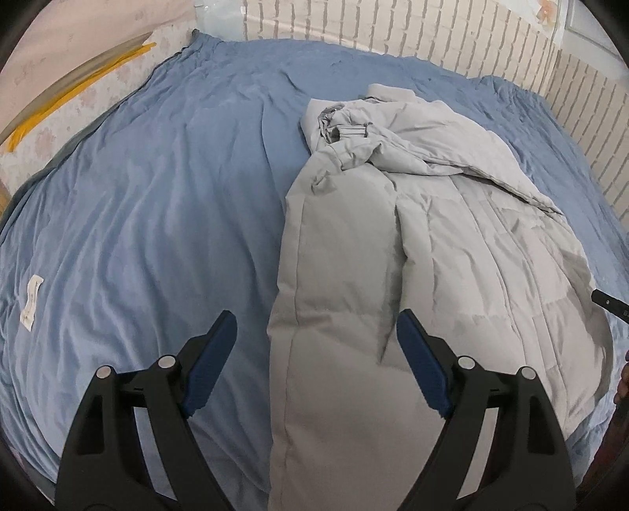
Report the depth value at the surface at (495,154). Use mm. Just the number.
288
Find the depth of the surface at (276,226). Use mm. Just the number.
263
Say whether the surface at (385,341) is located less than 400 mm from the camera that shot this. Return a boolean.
true
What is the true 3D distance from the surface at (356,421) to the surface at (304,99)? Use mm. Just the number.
557
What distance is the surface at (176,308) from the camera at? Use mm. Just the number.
202
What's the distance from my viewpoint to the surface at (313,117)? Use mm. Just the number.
301
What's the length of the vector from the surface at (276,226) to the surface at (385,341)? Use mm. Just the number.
165
